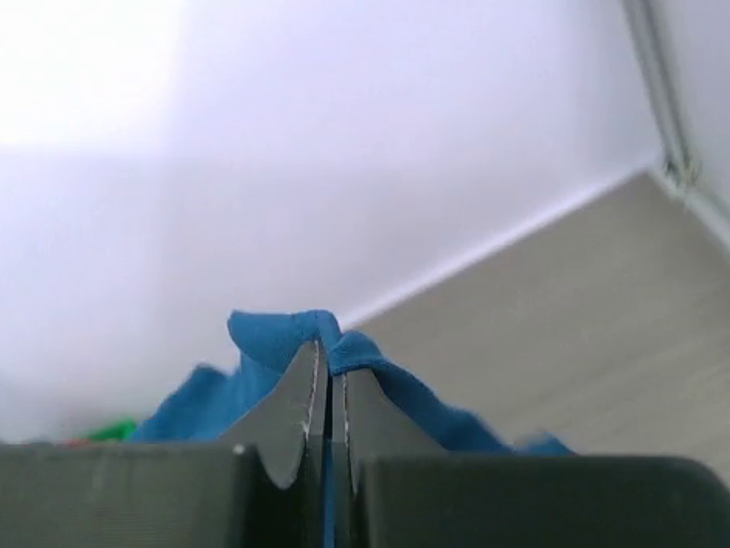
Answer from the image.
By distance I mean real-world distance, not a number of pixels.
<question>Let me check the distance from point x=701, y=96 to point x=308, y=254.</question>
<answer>approx 0.52 m</answer>
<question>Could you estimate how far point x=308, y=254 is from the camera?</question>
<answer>The camera is 0.88 m from point x=308, y=254.</answer>
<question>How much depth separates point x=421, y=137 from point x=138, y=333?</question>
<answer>Close to 0.15 m.</answer>
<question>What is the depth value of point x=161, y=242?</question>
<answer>Around 0.83 m.</answer>
